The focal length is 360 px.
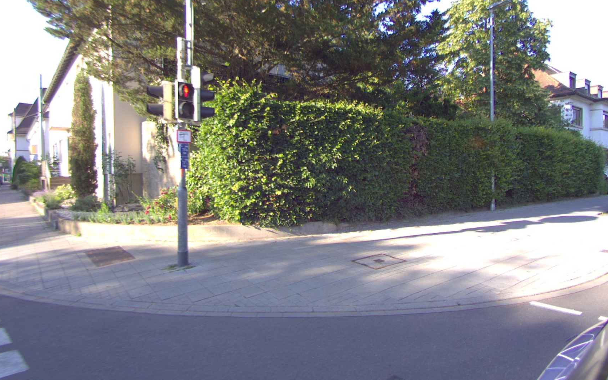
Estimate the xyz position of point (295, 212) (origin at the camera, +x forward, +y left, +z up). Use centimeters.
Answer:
(788, 19, -48)

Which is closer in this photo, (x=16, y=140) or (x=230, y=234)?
(x=230, y=234)

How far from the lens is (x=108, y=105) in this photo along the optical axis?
40.4 feet

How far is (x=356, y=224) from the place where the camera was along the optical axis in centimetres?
891

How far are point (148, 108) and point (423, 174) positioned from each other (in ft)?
24.7

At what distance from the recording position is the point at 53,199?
41.0ft

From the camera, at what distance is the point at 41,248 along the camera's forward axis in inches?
271

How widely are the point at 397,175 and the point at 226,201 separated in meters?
4.57

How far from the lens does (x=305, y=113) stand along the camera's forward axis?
25.0ft

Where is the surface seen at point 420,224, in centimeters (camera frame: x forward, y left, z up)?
(932, -296, -84)

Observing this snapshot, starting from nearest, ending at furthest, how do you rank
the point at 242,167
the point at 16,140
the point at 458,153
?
the point at 242,167, the point at 458,153, the point at 16,140

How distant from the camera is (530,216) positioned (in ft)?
36.5

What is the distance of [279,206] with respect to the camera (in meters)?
7.72

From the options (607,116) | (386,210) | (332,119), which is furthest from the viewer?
(607,116)

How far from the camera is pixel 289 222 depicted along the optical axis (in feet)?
25.8

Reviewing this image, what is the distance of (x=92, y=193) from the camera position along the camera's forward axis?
1253 centimetres

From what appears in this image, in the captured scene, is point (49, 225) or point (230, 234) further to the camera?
point (49, 225)

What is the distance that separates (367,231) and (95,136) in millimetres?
10770

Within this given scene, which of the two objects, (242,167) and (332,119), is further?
(332,119)

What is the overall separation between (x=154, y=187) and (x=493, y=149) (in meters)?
11.5

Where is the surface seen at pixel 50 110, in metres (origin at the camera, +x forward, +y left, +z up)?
(27.47, 20.51, 6.20)

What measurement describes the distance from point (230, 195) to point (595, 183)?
2108 centimetres

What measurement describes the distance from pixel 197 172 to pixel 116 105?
5812 mm
